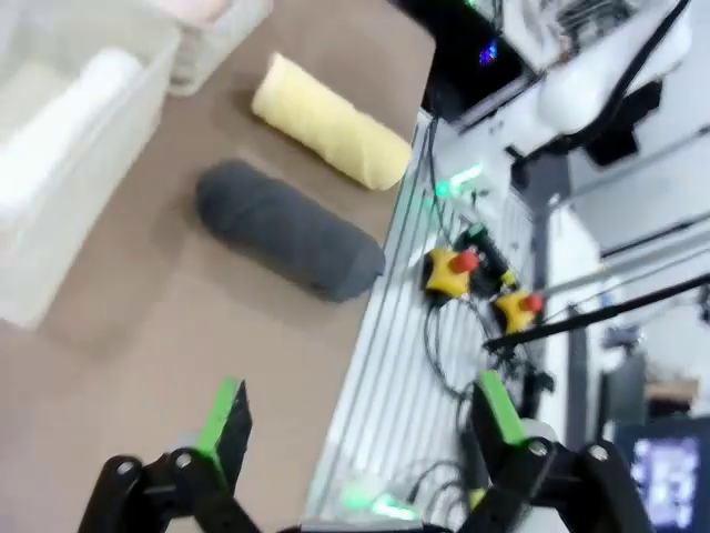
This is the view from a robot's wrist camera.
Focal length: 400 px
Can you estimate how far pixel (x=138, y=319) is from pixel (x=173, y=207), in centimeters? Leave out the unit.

12.3

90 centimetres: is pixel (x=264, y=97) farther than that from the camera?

No.

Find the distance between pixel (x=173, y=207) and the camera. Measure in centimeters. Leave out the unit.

38.8

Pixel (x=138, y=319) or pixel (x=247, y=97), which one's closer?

pixel (x=138, y=319)

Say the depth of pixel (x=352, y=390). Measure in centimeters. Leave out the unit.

61.5

